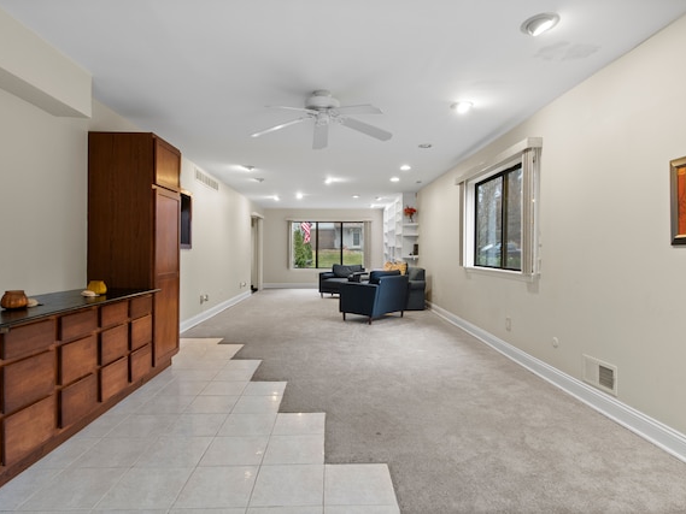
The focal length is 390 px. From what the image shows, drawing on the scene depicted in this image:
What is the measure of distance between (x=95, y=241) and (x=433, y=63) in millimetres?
3141

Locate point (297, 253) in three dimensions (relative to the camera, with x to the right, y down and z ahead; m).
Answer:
(-1.43, -0.11, 12.20)

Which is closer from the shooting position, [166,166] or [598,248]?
[598,248]

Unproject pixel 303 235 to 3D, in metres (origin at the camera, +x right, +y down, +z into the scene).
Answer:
(-1.25, -0.68, 12.26)

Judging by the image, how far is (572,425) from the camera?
2.62 metres

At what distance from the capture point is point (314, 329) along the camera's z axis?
5771 millimetres

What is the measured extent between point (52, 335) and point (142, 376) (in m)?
1.22

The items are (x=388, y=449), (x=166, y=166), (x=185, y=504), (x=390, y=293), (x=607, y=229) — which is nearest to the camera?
(x=185, y=504)

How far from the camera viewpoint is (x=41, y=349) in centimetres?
213

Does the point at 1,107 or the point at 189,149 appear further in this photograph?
the point at 189,149

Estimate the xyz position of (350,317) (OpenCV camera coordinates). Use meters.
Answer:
(0.13, 1.05, 6.80)

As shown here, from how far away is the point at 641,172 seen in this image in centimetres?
254

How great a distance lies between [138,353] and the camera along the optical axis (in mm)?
3193

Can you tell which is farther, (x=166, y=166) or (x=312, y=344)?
(x=312, y=344)

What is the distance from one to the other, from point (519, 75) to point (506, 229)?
2.13 meters

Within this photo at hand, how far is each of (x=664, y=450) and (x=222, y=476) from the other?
99.1 inches

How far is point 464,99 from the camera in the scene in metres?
3.50

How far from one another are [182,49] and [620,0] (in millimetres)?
2624

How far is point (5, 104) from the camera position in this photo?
100 inches

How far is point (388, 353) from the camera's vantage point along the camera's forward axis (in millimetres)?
4463

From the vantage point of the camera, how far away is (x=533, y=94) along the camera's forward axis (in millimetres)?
3373

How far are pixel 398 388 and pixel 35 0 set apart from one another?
3.52 metres

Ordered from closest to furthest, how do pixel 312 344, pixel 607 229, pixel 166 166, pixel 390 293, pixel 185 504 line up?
pixel 185 504 < pixel 607 229 < pixel 166 166 < pixel 312 344 < pixel 390 293
